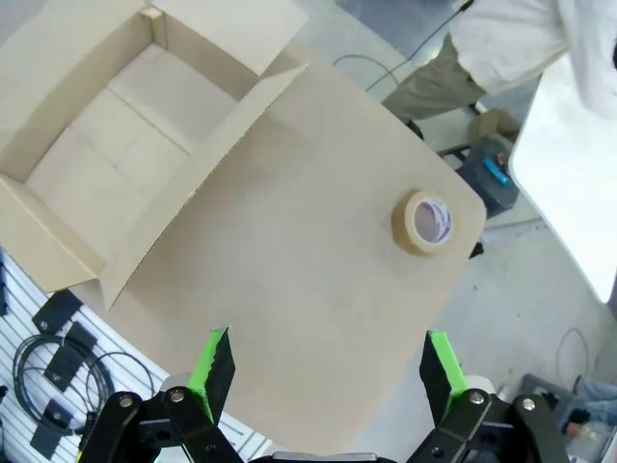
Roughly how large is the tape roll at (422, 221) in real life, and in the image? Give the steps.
Physical span ~ 10.6 cm
Edge pixels: (422, 190), (422, 253)
Span in the image = 253 - 190 = 63 px
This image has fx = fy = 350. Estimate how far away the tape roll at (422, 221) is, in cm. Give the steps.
Depth = focal length * physical span / span in the image = 350 * 10.6 / 63 = 58.9 cm
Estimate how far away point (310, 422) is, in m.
0.527
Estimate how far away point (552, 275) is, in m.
1.904
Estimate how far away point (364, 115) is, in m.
0.612
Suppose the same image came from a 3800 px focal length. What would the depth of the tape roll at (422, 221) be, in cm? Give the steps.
Depth = focal length * physical span / span in the image = 3800 * 10.6 / 63 = 639.4 cm
